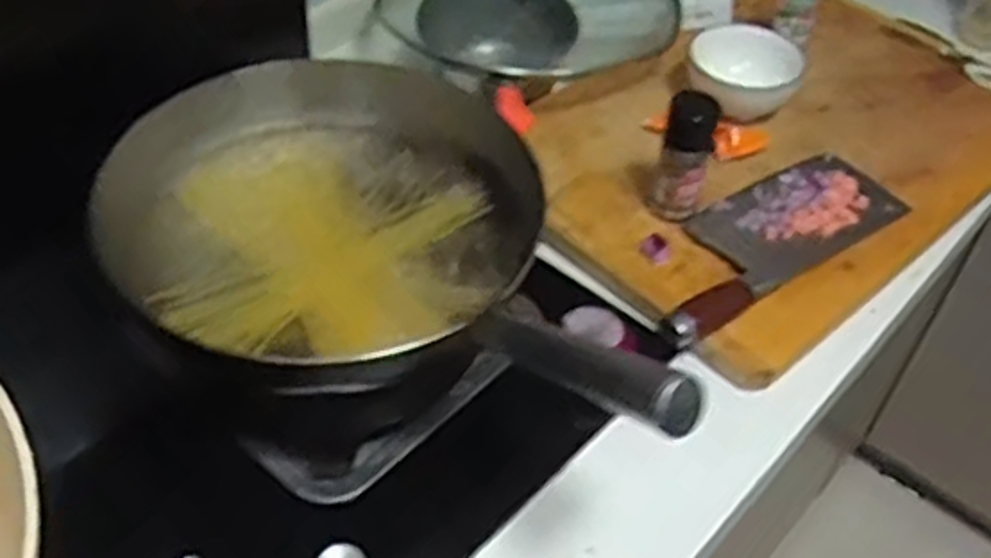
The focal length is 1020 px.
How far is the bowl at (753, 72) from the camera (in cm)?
99.2
